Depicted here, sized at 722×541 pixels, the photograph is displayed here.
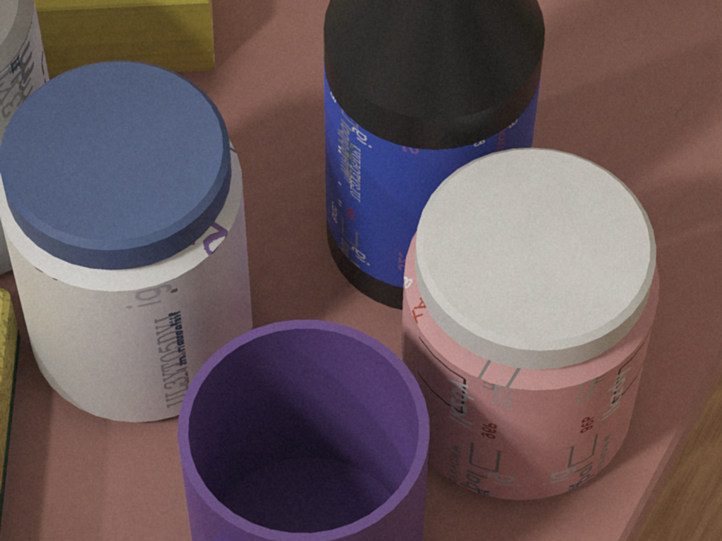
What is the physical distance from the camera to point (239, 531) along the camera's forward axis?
62.0 cm

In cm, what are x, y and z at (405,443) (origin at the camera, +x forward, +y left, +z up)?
(67.2, -1.3, -5.2)

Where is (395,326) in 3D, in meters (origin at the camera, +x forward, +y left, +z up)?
(0.753, -0.012, -0.019)

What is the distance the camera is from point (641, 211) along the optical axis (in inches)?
25.96

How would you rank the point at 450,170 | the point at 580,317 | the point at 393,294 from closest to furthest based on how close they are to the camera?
the point at 580,317, the point at 450,170, the point at 393,294

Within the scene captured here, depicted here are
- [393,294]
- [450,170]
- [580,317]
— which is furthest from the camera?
[393,294]

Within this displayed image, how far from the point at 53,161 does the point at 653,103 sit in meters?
0.245

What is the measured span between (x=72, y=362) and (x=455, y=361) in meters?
0.127

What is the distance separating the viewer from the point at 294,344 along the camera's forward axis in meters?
0.659

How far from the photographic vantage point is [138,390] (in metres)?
0.708

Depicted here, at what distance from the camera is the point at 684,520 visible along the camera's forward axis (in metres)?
1.520

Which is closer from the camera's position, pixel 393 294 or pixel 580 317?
pixel 580 317

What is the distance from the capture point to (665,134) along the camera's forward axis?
795 millimetres

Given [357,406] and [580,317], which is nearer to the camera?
[580,317]

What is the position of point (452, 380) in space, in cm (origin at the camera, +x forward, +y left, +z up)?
(66.2, -2.7, -3.3)

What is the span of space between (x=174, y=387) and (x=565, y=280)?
0.140 m

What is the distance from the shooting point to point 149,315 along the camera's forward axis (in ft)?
2.200

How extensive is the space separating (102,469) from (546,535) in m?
0.145

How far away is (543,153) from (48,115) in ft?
0.487

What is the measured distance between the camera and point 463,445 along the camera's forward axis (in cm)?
69.1

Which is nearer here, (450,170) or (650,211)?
(450,170)

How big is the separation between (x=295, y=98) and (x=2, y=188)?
6.25 inches

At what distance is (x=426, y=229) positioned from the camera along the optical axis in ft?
2.150
